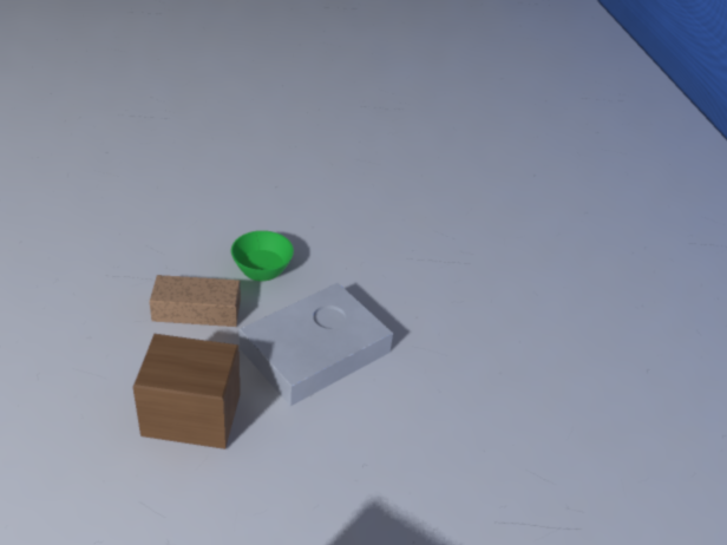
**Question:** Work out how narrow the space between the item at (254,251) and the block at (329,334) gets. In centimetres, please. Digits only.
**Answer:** 4.2

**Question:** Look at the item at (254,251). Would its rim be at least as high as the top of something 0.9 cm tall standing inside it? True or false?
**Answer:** true

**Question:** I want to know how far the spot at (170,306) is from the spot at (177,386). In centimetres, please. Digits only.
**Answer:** 11.7

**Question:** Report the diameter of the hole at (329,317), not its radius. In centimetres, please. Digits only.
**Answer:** 2.5

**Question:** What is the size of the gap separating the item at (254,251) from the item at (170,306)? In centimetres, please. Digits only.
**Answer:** 1.8

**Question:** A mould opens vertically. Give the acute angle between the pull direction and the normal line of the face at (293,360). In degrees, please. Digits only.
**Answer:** 0

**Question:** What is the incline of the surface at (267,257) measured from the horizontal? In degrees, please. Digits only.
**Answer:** 1

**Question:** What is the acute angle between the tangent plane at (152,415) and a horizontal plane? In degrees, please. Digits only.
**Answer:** 90

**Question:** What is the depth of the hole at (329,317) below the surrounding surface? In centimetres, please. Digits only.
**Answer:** 0.3

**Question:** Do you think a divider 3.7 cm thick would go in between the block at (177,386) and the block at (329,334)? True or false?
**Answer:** false

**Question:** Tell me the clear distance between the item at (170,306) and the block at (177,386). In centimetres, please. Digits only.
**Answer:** 6.2

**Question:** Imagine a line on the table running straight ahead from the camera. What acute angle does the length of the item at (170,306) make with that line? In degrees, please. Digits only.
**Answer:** 86

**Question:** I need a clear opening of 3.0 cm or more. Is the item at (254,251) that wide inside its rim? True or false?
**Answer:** true

